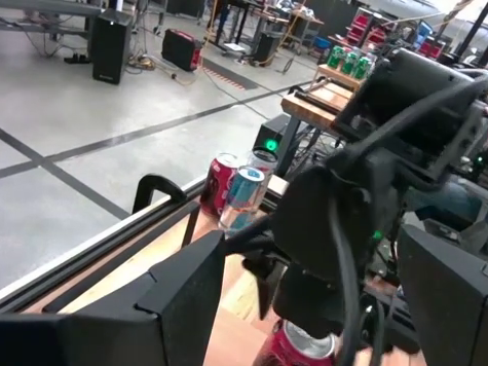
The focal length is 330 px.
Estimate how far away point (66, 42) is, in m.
3.405
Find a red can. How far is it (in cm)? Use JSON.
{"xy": [224, 165], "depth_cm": 63.3}
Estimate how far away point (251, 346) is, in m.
0.427
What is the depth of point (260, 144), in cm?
240.3
